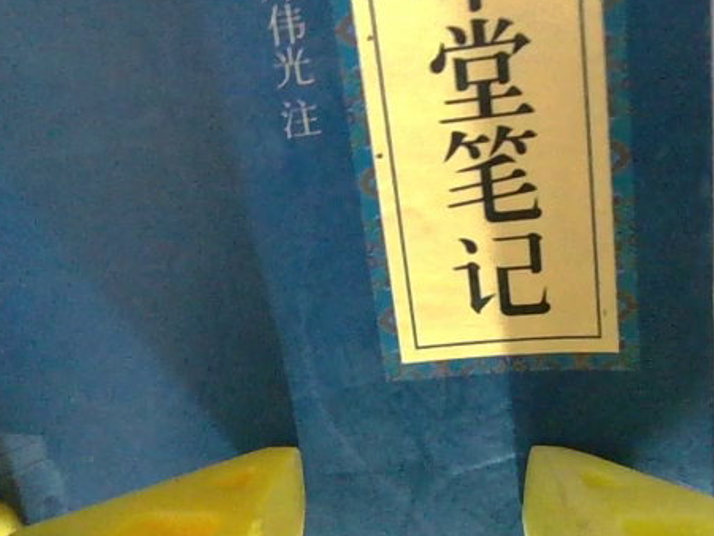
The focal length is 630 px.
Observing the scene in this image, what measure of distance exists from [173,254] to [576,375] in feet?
0.209

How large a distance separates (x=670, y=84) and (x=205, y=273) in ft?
0.237

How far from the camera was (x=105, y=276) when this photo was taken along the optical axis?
0.102 metres

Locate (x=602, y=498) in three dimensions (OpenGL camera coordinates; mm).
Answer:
(29, -27, -72)

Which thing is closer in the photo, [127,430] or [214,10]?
[214,10]

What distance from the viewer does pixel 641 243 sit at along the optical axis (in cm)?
8.4

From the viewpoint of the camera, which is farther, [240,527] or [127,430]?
[127,430]

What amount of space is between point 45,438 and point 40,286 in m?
0.028

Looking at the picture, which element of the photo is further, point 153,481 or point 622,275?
point 153,481

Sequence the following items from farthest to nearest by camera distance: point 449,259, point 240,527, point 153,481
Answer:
point 153,481, point 449,259, point 240,527

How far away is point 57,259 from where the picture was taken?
0.337 ft

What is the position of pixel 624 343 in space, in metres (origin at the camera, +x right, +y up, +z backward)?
(0.039, -0.011, -0.088)

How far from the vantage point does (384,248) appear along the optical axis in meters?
0.091

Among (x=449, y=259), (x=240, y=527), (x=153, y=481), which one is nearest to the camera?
(x=240, y=527)

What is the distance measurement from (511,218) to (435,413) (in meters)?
0.033

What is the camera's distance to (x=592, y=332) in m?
0.088

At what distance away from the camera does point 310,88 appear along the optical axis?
87mm

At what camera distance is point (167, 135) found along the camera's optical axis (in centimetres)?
9.4

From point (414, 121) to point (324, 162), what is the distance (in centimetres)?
1.4

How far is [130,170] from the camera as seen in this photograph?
3.80 inches

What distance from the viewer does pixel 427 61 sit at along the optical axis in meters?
0.083

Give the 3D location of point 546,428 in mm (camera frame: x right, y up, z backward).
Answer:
(29, -25, -93)

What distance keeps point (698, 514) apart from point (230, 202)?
0.242 feet
